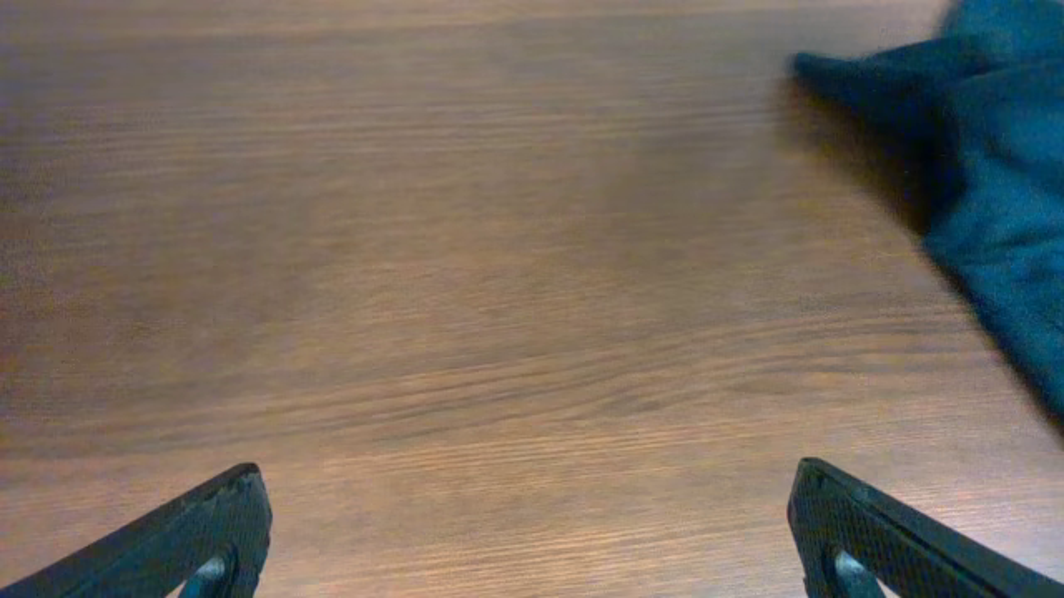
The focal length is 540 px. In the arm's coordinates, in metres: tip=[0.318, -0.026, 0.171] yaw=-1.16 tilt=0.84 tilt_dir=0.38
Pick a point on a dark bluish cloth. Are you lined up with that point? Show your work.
Dark bluish cloth: at (958, 92)
Going straight down, the gripper lands at: (516, 506)
Gap right in the image ~ 0.274 m
Gap up in the image ~ 0.247 m
Image right, in the arm's axes = (cos(yaw), sin(yaw)) = (cos(-1.16), sin(-1.16)) = (0.399, -0.917)
Image up, in the arm's axes = (-sin(yaw), cos(yaw)) = (0.917, 0.399)
Move = gap right * image right + gap up * image up = 0.274 * (0.399, -0.917) + 0.247 * (0.917, 0.399) = (0.336, -0.153) m
Target = tip + move = (0.318, -0.026) + (0.336, -0.153) = (0.654, -0.179) m
Distance to move = sqrt(0.336**2 + (-0.153)**2) = 0.369 m
Lined up (within 0.02 m)? 0.369 >= 0.02, so no
